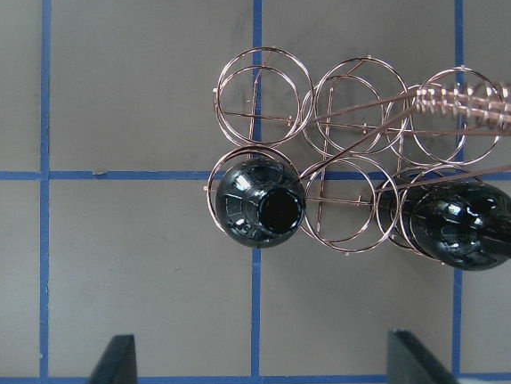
> Report the basket at [359, 154]'s offset above or below the gripper's aim line in the gripper's frame. No need to be exact.
7 centimetres up.
> Is the basket at [359, 154] left or right of the gripper, and by how much? No need to be exact.
About 13 centimetres to the right, I think.
> Tell me the distance from the camera to the basket at [359, 154]. No need to be exact.
It's 45 centimetres away.
